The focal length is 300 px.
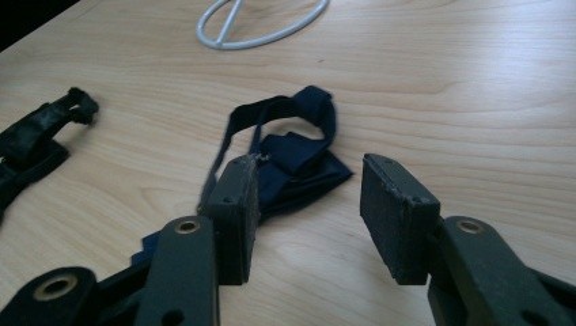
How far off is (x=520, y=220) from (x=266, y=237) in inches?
4.22

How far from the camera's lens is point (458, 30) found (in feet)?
0.655

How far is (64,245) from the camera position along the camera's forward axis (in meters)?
0.171

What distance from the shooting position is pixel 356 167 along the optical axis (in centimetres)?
15.3

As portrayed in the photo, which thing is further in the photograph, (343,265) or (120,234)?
(120,234)

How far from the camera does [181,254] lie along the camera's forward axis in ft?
0.196

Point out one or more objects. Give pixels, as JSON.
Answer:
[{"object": "dark blue bow tie", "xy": [299, 159]}]

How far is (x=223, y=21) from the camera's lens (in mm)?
305

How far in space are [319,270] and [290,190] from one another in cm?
3.7

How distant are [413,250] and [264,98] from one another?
0.158m

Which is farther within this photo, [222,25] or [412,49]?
[222,25]

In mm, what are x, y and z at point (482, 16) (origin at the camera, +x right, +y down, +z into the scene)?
(135, -101, 202)

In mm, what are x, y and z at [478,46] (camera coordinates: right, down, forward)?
(121, -73, 185)

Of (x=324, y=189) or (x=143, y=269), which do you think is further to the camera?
(x=324, y=189)

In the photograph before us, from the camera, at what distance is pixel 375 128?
0.166m

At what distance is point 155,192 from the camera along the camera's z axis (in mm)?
178

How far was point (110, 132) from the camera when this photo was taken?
0.757 feet

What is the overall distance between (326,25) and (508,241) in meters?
0.204
